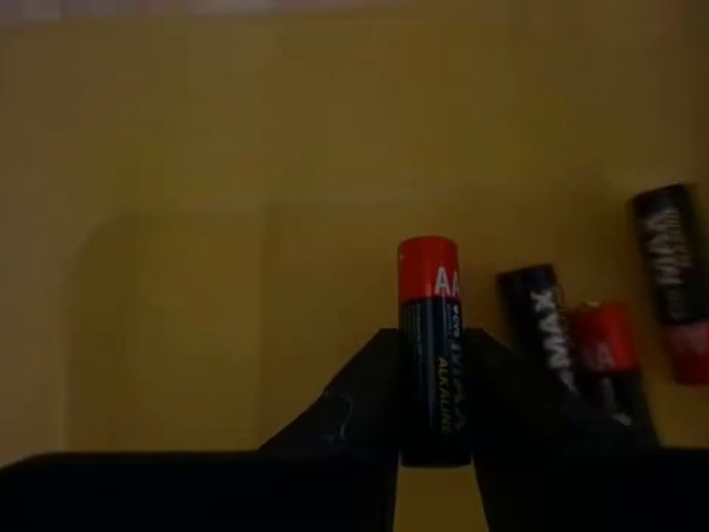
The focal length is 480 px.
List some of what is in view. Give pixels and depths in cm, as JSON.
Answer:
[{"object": "red cap", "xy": [429, 269], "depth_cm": 9.2}]

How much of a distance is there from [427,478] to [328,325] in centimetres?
4.6

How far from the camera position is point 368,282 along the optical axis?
0.418 ft

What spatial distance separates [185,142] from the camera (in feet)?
0.435

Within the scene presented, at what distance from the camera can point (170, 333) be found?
0.125 meters

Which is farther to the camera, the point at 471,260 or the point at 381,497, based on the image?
the point at 471,260

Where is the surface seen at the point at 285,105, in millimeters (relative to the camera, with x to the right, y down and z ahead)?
(-19, -45, 134)

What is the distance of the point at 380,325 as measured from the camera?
0.414ft

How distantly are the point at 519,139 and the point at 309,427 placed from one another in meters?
0.105

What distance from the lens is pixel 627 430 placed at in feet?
0.193

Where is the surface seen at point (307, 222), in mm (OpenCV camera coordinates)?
(-12, -12, 130)

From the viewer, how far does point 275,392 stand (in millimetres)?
124

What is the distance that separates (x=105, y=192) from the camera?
0.427 ft

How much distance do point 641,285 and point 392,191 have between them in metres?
0.074

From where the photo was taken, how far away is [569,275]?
0.128 meters

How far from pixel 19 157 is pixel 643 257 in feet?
0.559

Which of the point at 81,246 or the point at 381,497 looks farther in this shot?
the point at 81,246
